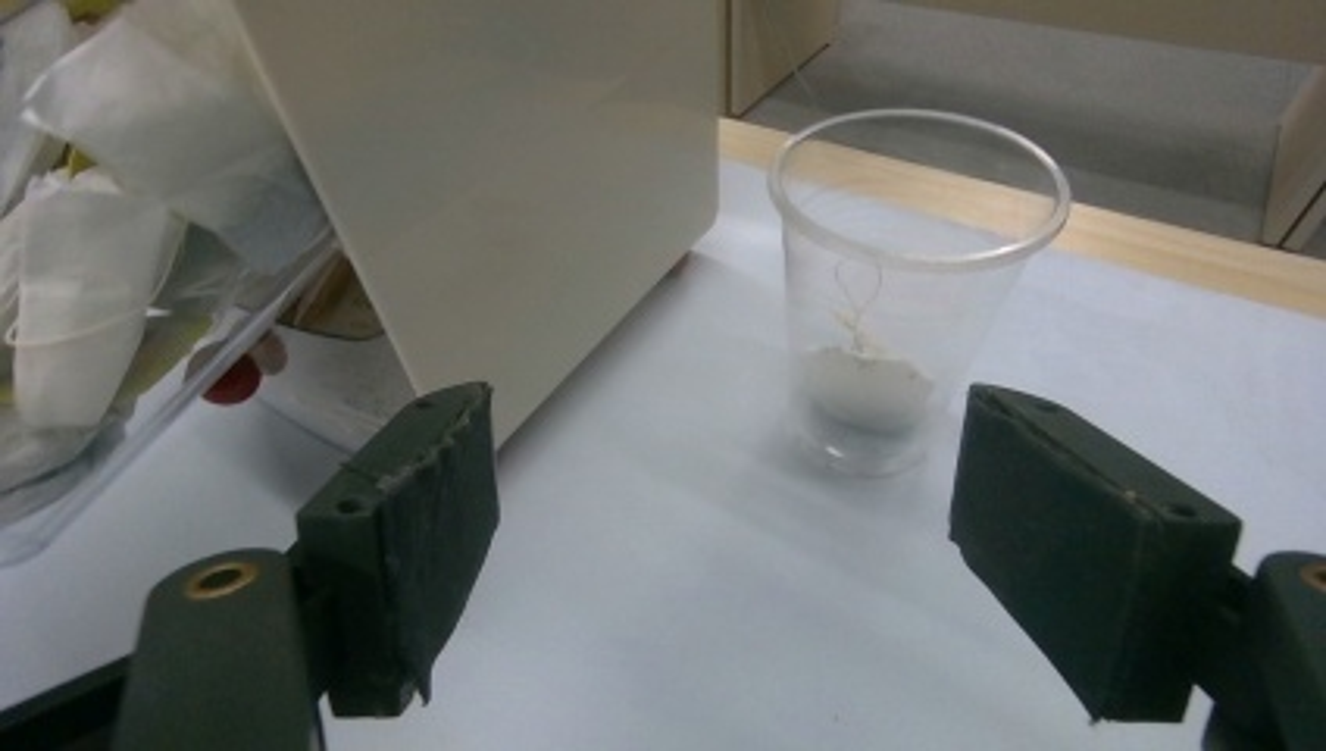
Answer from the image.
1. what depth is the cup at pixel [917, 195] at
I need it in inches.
7.9
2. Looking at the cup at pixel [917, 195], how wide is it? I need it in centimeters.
6.0
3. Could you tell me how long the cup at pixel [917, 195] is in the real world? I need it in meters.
0.095
